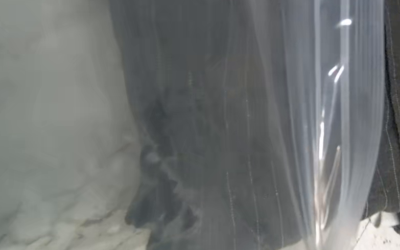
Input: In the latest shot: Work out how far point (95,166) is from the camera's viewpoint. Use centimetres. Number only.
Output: 18.3
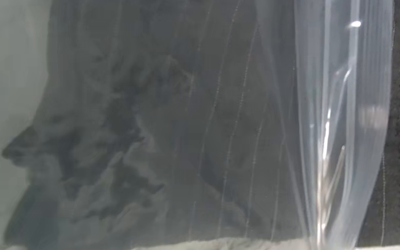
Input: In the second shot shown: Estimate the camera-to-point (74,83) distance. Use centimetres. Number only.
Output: 17.1
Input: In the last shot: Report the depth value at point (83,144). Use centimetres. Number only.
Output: 17.1
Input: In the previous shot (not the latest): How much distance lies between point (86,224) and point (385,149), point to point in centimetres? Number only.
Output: 14.7
